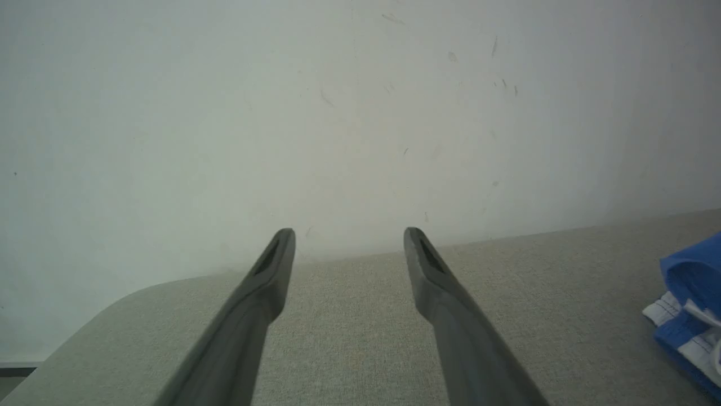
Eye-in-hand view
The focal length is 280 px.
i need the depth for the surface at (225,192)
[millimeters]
It's about 457 millimetres away.

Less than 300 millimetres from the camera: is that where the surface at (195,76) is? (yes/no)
No.

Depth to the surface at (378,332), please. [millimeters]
It's roughly 259 millimetres from the lens.

